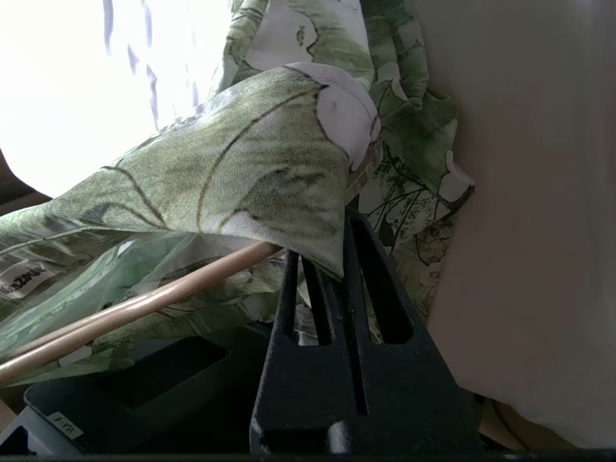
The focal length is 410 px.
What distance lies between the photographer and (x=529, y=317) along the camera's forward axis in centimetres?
33.8

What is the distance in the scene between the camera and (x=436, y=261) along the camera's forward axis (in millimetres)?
352

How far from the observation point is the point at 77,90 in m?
0.527

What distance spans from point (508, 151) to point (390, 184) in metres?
0.082

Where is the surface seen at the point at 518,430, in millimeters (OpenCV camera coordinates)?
(225, 213, 440)

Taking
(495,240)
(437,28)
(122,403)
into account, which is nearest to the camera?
(437,28)

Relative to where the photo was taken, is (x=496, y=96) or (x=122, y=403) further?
(x=122, y=403)

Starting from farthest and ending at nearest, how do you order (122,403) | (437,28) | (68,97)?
(68,97), (122,403), (437,28)

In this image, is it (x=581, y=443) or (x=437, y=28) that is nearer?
(x=437, y=28)

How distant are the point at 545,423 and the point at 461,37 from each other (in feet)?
1.172

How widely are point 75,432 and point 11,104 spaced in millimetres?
525

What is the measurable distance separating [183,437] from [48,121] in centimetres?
48.7

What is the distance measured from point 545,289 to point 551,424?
15.8 centimetres

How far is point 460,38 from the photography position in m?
0.253

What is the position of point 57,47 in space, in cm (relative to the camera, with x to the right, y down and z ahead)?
(-32.2, -23.6, 51.3)

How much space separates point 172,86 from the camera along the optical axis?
436mm

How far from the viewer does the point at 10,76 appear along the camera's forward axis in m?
0.593

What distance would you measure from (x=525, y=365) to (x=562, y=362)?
3.0 centimetres

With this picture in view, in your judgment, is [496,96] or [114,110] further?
[114,110]

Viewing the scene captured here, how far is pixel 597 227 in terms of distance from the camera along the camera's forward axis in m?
0.279

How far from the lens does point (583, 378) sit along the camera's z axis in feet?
1.102

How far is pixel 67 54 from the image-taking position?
1.665 feet

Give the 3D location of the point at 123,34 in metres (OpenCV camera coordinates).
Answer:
(-0.204, -0.216, 0.445)
